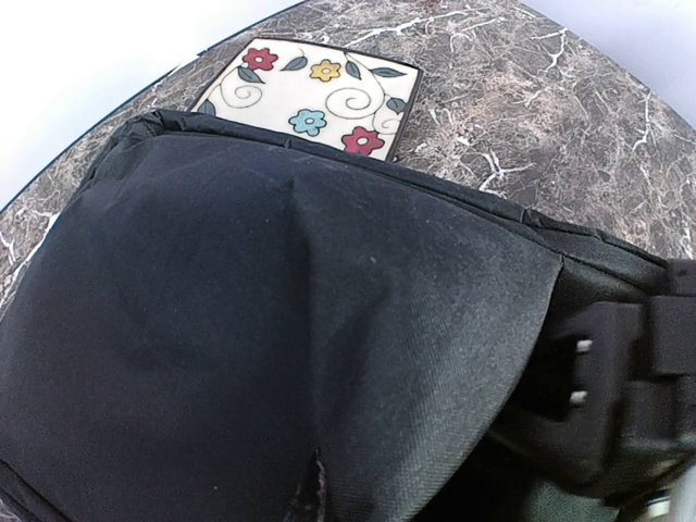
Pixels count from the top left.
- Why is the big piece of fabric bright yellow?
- The big piece of fabric isn't yellow; it's black.
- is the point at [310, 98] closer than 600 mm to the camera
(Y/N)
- Y
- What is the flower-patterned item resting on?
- It is resting on the marble-patterned tabletop.
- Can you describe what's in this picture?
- A large piece of black fabric, possibly a bag or garment, lies on a round, dark marble-patterned table, partly covering a white tile-like item decorated with colorful flowers, with part of a black gripper at the right edge.
